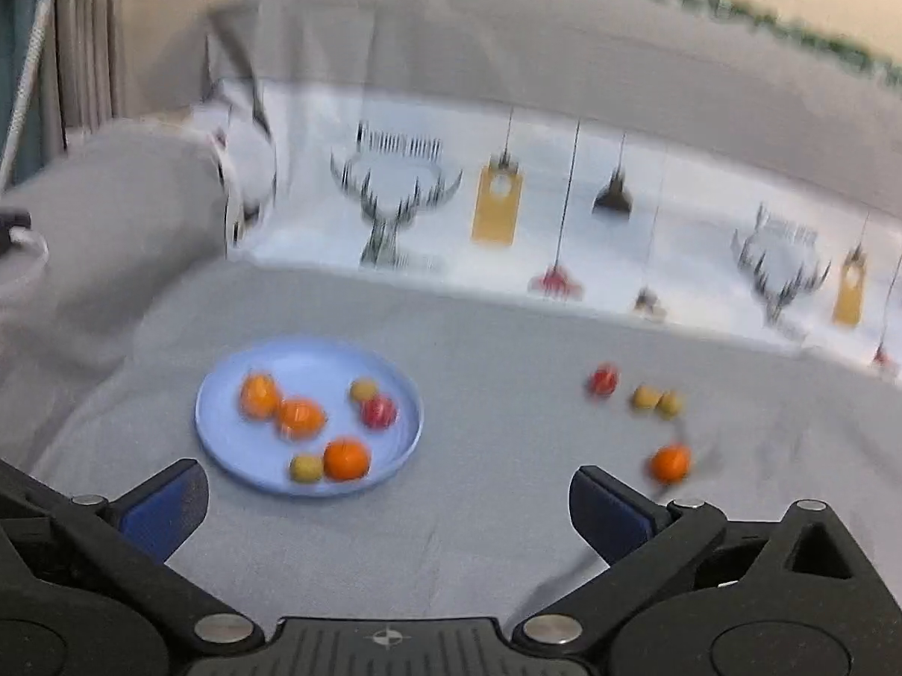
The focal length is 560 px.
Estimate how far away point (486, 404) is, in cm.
53.8
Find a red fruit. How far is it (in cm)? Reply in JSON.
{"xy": [377, 413], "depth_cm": 48.2}
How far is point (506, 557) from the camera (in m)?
0.39
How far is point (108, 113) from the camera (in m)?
1.02
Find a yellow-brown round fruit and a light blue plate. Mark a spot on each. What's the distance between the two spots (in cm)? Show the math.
Yellow-brown round fruit: at (306, 467), depth ≈ 41.8 cm
Light blue plate: at (318, 369), depth ≈ 54.6 cm
Offset across the image ≈ 6.8 cm
Depth offset = 54.6 − 41.8 = 12.8 cm
Total distance = √(offset across the image² + depth offset²) = √(6.8² + 12.8²) = 14.5 cm
